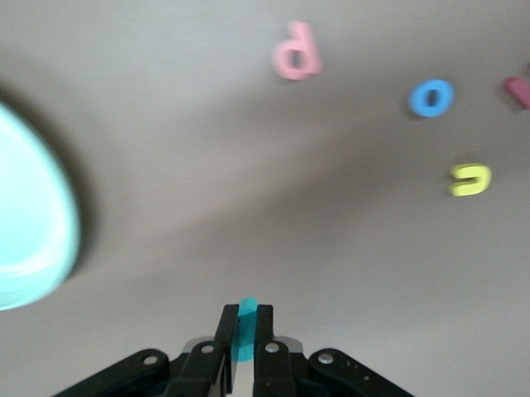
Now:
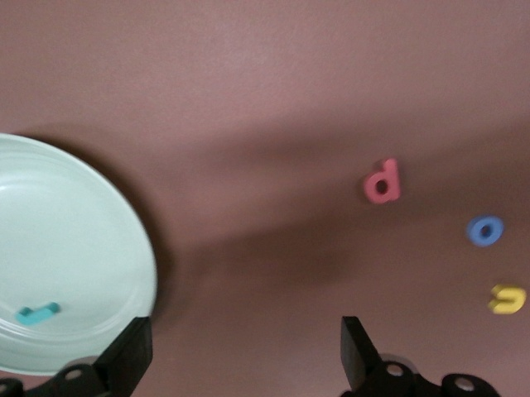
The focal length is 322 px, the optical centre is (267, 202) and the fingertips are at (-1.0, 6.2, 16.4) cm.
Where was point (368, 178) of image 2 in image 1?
[277, 48]
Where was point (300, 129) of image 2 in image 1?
out of view
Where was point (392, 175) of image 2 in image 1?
[308, 43]
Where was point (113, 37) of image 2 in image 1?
out of view
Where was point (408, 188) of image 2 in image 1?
[331, 58]
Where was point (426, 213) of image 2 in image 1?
[357, 86]
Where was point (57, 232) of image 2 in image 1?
out of view
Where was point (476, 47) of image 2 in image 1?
out of view
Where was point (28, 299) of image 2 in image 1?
out of view
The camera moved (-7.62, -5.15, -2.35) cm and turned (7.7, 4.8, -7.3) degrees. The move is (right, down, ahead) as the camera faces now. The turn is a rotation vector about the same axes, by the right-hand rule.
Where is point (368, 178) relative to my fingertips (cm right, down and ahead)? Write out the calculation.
Same point in image 1: (277, 48)
Lens distortion: small
Without the rotation = (277, 48) rotated by (-7.7, -4.8, 7.3) degrees = (266, 99)
Parallax in x = 266 - 368 = -102 px
Pixels from centre = 266 - 267 = -1 px
Depth = (focal length * move right - pixels from centre * move ahead) / parallax = (322 * (-7.62) - (-1) * (-2.35)) / (-102) = (-2453.64 - 2.35) / (-102) = -2455.99 / (-102) = 24.1 cm
Right of the camera = (x - centre x) * depth / focal length = (368 - 267) * 24.1 / 322 = 7.6 cm
Down from the camera = (y - centre y) * depth / focal length = (178 - 202) * 24.1 / 322 = -1.8 cm
Offset = (right, down, depth) - fingertips = (7.6, -1.8, 24.1) - (-1.0, 6.2, 16.4) = (8.6, -8.0, 7.7) cm
Between the fingers? no
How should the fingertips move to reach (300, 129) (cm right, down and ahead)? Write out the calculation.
Same point in image 1: out of view, so can't triangulate
Depth ~ 23.6 cm
Right of the camera = (x - centre x) * depth / focal length = (300 - 267) * 23.6 / 322 = 2.4 cm
Down from the camera = (y - centre y) * depth / focal length = (129 - 202) * 23.6 / 322 = -5.4 cm
Offset = (right, down, depth) - fingertips = (2.4, -5.4, 23.6) - (-1.0, 6.2, 16.4) = (3.4, -11.6, 7.2) cm
Between the fingers? no
